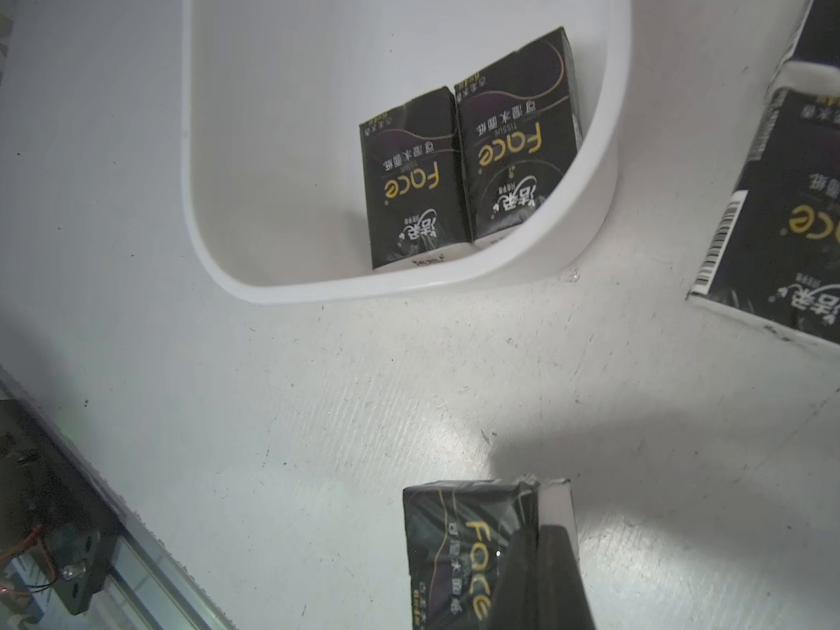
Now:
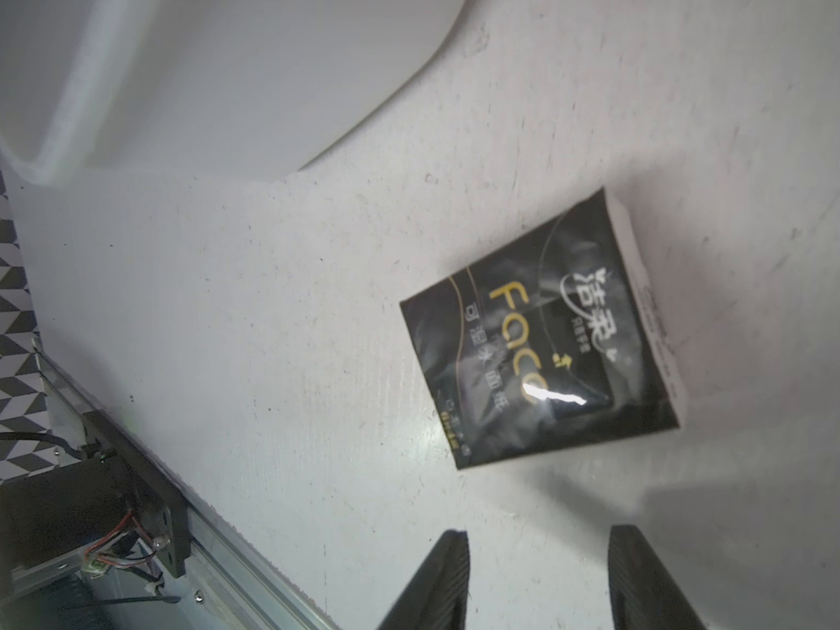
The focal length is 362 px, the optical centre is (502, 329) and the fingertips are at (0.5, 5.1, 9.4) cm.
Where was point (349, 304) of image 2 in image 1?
[409, 402]
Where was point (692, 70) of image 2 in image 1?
[703, 355]
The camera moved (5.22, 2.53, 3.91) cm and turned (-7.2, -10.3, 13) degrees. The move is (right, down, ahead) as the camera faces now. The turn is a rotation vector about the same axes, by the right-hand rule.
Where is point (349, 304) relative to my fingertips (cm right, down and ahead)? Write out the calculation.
In image 1: (409, 402)
Lens distortion: small
Corrected for the turn = (409, 402) rotated by (7.2, 10.3, -13) degrees = (489, 366)
Disparity in x = 489 − 349 = 140 px
Pixels from centre = 489 − 502 = -13 px
Depth = (focal length × move right − pixels from centre × move ahead) ÷ disparity = (362 × 5.22 − (-13) × 3.91) ÷ 140 = (1889.64 − (-50.83)) ÷ 140 = 1940.47 ÷ 140 = 13.9 cm
Right of the camera = (x − centre x) × depth ÷ focal length = (349 − 502) × 13.9 ÷ 362 = -5.9 cm
Down from the camera = (y − centre y) × depth ÷ focal length = (304 − 329) × 13.9 ÷ 362 = -1.0 cm
From the fingertips = (right, down, depth) − fingertips = (-5.9, -1.0, 13.9) − (0.5, 5.1, 9.4) = (-6.4, -6.1, 4.5) cm
Is that point where the fingertips would close? no
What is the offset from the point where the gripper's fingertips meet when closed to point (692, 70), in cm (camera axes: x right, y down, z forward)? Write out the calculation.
In image 1: (703, 355)
Lens distortion: small, but non-square pixels can throw off triangulation
Depth ≈ 7.6 cm
Right of the camera ≈ 3.9 cm
Down from the camera ≈ -5.1 cm
From the fingertips = (right, down, depth) − fingertips = (3.9, -5.1, 7.6) − (0.5, 5.1, 9.4) = (3.4, -10.2, -1.8) cm
Is that point where the fingertips would close? no
